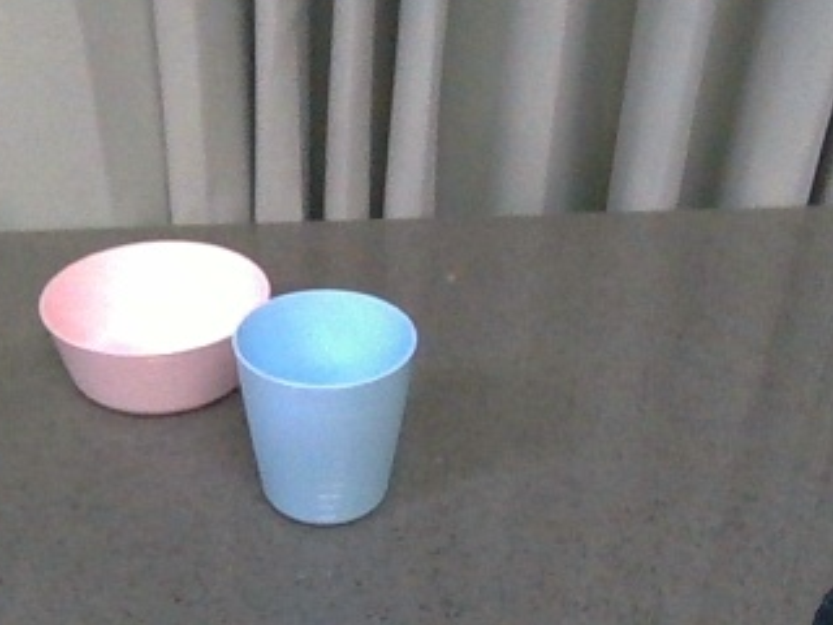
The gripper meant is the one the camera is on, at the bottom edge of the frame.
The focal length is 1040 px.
- Is the cup located at [326, 358] at a distance of less than 0.2 metres from the tips of the gripper fingers?
- Nope
